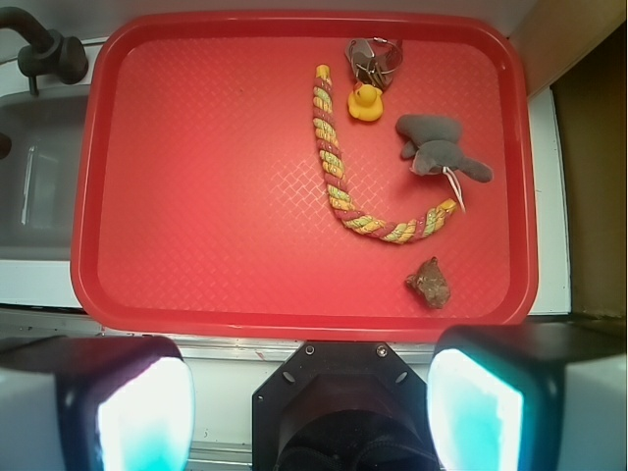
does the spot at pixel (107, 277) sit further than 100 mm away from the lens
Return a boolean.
true
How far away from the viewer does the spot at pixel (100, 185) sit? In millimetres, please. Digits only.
306
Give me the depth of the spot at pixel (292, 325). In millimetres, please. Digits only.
281
